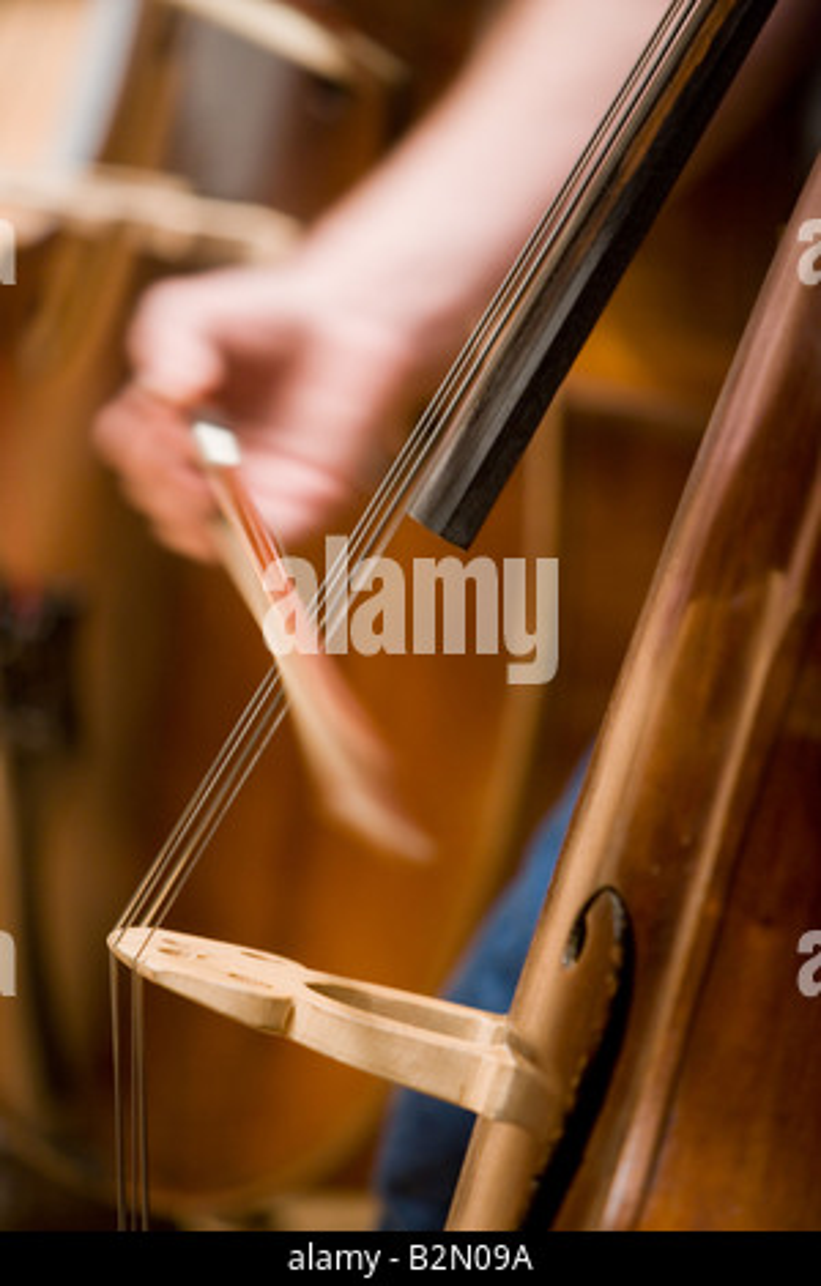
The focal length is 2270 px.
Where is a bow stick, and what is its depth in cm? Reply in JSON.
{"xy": [307, 663], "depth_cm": 126.0}
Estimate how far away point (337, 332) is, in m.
1.583
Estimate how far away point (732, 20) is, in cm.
112.8
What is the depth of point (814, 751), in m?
1.085
